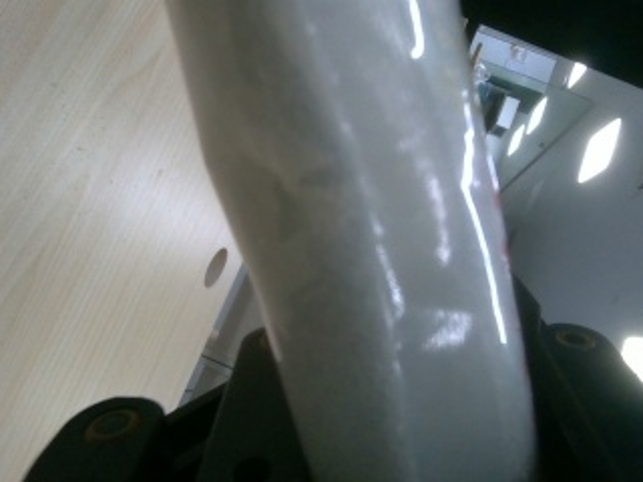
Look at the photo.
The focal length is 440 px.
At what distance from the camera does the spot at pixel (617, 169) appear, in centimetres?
The depth is 275.9 cm.
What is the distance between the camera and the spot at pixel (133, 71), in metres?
It's 0.263 m away.
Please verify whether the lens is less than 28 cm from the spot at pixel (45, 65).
Yes.
